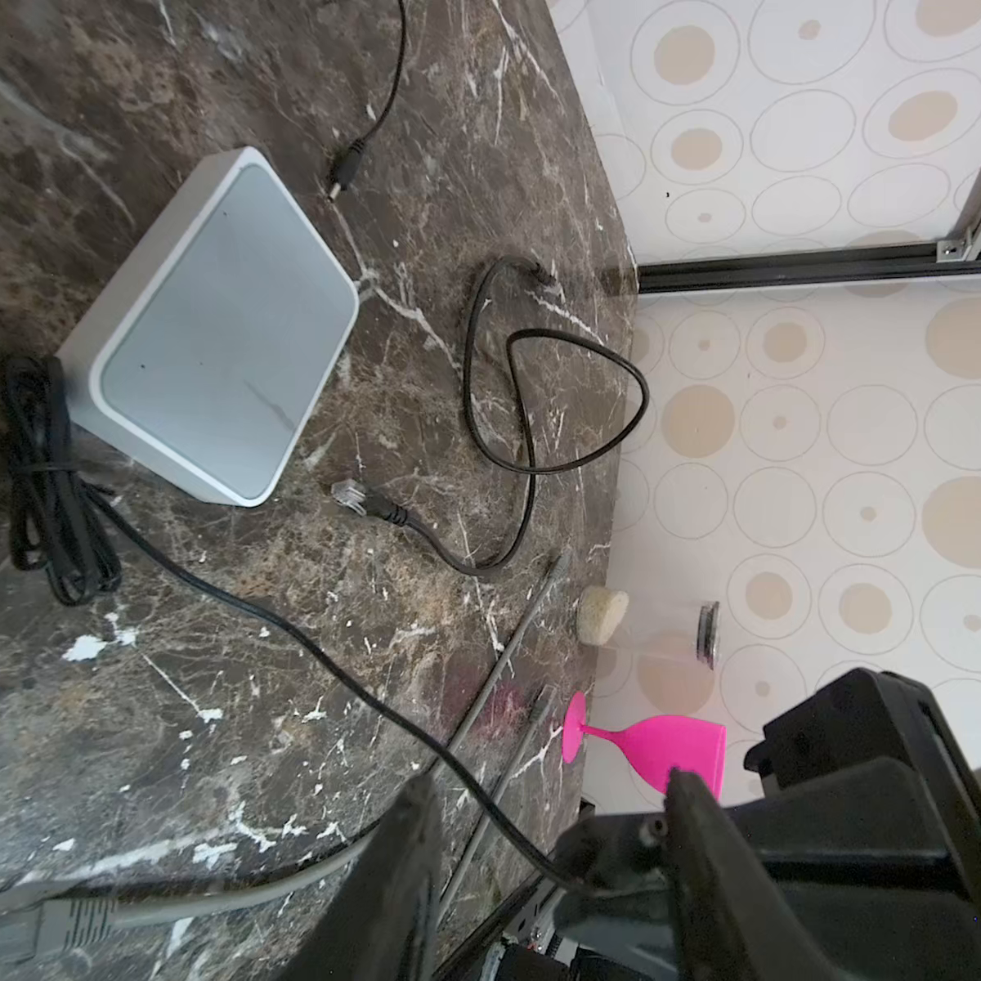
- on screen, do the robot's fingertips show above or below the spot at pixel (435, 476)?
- Below.
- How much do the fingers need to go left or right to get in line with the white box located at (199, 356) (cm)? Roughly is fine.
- 11 centimeters left.
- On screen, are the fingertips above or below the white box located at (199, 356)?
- Below.
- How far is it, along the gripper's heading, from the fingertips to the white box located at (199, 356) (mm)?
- 118 millimeters.
